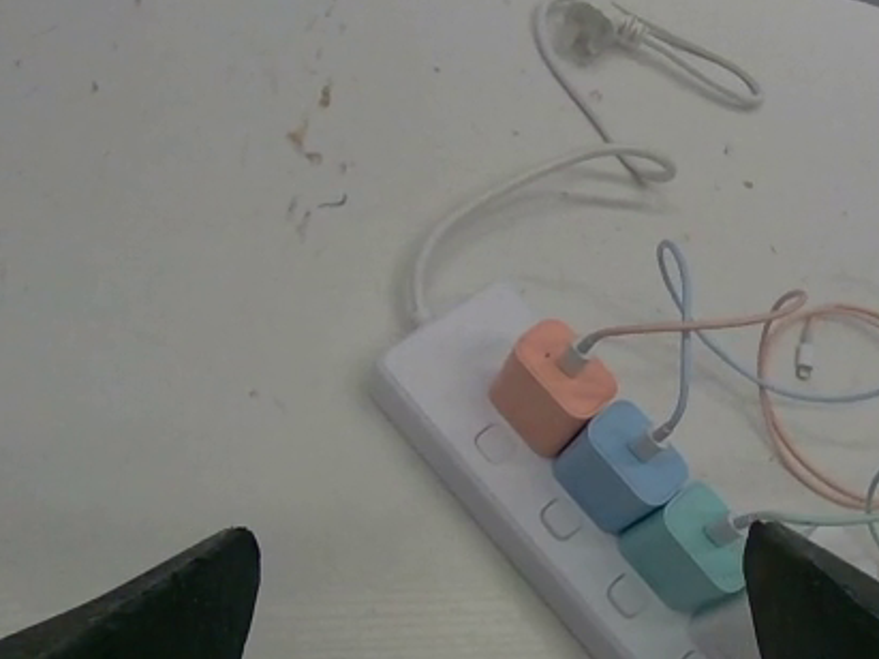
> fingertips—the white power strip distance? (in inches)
8.8 in.
